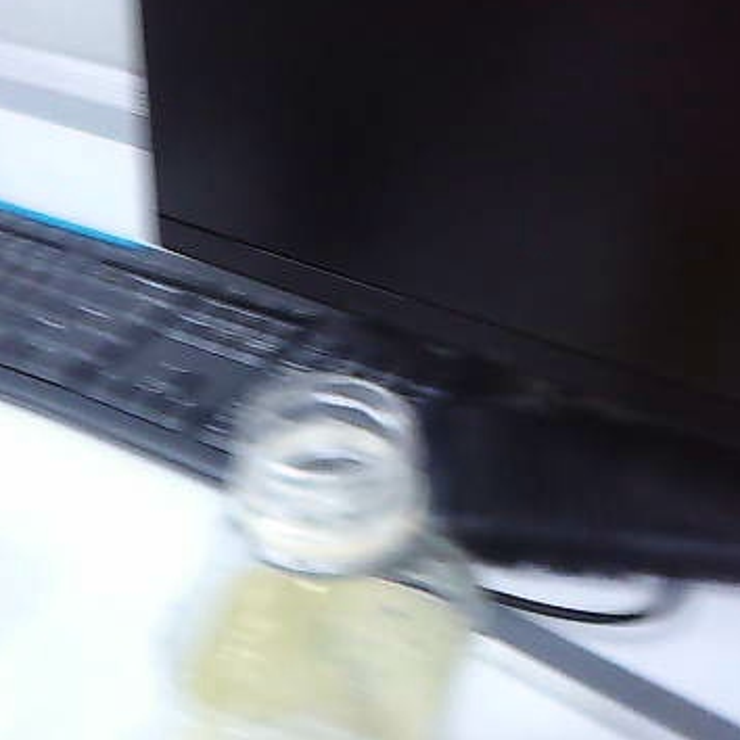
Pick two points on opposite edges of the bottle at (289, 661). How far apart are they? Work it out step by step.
Physical size ≈ 5.2 cm
Edge pixels: (183, 640), (446, 693)
Size in pixels = √((446 - 183)² + (693 - 640)²) = 268 px
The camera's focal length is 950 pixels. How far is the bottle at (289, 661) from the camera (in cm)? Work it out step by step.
Distance = focal length × physical size / size in pixels = 950 × 5.2 / 268 = 18.4 cm
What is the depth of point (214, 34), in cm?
33.1
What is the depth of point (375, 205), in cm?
32.8
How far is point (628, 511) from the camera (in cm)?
34.1
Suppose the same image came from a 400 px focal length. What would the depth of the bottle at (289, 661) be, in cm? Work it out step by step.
Distance = focal length × physical size / size in pixels = 400 × 5.2 / 268 = 7.8 cm
